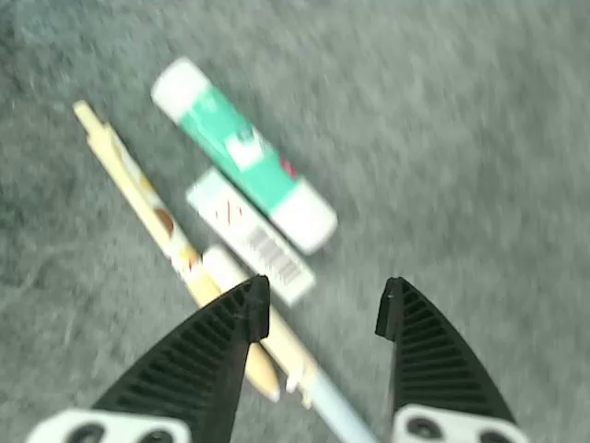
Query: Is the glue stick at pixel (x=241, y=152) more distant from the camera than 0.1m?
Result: yes
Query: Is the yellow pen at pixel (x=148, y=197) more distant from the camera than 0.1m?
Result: yes
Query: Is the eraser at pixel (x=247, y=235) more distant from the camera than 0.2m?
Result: no
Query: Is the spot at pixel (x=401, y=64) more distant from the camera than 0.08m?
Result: yes
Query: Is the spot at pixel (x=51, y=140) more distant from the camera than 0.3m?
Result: no
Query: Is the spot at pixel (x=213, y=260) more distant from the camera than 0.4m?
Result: no
